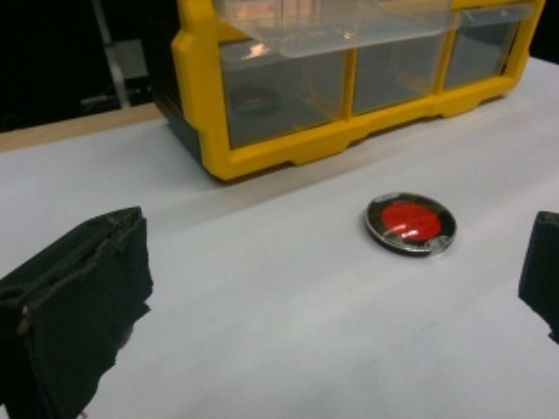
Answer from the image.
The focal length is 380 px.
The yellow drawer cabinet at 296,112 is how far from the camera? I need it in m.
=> I'd estimate 0.314 meters.
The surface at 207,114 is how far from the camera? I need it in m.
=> I'd estimate 0.260 meters.
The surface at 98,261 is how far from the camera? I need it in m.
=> I'd estimate 0.072 meters.
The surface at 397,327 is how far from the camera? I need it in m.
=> I'd estimate 0.201 meters.
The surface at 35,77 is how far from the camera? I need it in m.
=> I'd estimate 1.506 meters.
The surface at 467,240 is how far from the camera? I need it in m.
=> I'd estimate 0.254 meters.
